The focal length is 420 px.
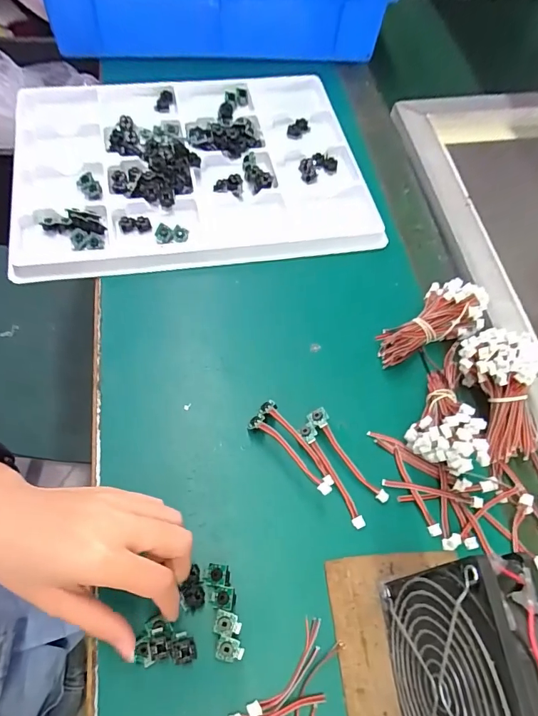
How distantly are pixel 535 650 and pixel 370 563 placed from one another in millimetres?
132

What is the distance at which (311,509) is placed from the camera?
0.294m

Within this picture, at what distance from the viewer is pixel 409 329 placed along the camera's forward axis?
0.383 metres

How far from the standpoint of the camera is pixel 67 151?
50.8 cm

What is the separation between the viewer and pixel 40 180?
0.473m

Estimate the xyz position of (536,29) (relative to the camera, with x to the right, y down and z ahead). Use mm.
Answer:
(471, -544, 957)

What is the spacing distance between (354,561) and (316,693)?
0.090 meters

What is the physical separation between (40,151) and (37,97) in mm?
91

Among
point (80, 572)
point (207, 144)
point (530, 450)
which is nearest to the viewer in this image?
point (80, 572)

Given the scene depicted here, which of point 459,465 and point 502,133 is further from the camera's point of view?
point 502,133

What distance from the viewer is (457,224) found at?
0.493 metres

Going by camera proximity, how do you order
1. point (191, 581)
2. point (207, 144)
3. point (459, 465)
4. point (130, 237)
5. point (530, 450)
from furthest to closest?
point (207, 144), point (130, 237), point (530, 450), point (459, 465), point (191, 581)

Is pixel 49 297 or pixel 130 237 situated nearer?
pixel 130 237

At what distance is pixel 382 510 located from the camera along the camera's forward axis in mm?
299

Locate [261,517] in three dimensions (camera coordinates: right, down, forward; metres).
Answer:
(-0.005, 0.124, 0.288)

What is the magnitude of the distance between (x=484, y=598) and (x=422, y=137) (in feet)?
1.834

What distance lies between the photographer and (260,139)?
1.818 feet

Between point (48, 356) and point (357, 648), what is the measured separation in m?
0.662

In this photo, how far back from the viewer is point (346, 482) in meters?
0.309

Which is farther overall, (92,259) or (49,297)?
(49,297)

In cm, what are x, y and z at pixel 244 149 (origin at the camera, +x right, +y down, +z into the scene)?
(-3.1, -21.1, 53.8)

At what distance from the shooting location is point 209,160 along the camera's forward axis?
0.522m

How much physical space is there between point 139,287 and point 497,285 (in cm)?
33.8
